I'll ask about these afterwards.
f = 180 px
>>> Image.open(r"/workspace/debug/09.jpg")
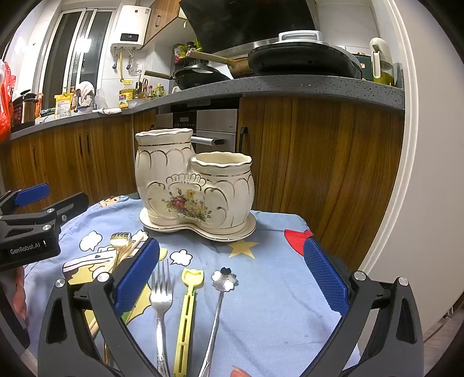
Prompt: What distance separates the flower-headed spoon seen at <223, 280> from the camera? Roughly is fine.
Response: Around 19 cm.

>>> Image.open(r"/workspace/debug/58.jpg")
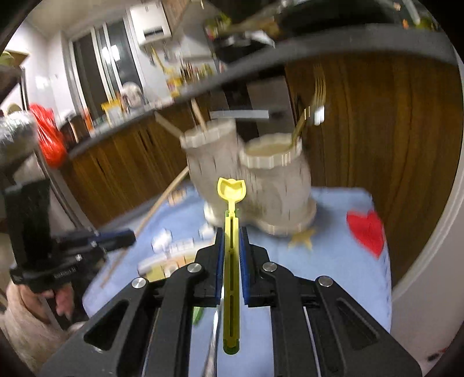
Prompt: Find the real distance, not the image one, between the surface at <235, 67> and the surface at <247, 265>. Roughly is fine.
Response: Estimated: 62 cm.

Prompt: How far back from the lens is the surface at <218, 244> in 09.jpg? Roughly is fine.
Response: It's roughly 25 cm from the lens.

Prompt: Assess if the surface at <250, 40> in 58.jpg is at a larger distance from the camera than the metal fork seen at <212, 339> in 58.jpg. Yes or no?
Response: Yes

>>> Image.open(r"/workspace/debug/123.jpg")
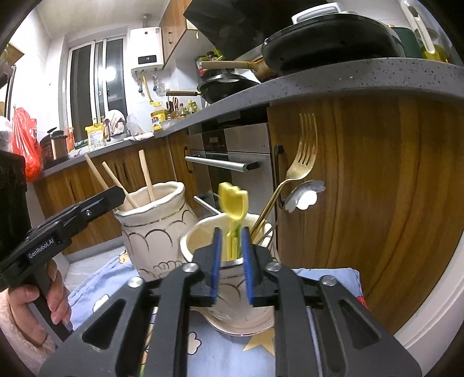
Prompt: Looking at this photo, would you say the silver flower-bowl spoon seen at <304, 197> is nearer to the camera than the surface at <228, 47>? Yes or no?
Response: Yes

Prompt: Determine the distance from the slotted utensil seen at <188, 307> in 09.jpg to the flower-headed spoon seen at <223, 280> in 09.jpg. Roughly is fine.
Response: Straight line: 6 cm.

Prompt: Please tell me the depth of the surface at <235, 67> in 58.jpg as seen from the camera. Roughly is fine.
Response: Its depth is about 51 cm.

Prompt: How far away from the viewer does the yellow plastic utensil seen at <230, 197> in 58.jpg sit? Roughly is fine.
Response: It's roughly 15 cm from the lens.

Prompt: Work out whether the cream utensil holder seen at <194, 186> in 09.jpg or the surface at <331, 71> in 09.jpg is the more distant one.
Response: That's the surface at <331, 71> in 09.jpg.

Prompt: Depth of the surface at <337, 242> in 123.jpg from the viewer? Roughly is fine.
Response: That's 31 cm.

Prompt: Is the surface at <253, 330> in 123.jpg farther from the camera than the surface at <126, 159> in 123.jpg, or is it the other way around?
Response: The surface at <126, 159> in 123.jpg is deeper.

